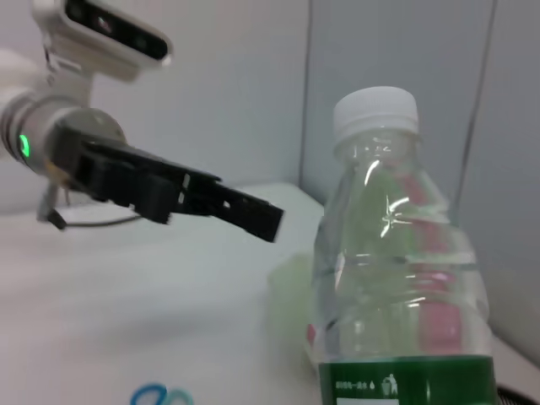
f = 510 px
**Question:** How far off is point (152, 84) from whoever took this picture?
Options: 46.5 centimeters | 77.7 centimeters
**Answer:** 77.7 centimeters

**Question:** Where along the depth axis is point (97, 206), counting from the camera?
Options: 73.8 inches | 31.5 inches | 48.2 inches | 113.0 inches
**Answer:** 31.5 inches

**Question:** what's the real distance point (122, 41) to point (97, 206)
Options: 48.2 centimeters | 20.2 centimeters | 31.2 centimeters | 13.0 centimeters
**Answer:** 48.2 centimeters

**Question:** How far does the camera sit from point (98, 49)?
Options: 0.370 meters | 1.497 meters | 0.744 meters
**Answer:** 0.370 meters

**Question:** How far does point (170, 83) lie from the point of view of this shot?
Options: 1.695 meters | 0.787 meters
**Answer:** 0.787 meters

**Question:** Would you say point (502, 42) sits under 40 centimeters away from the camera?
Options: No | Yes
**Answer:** No

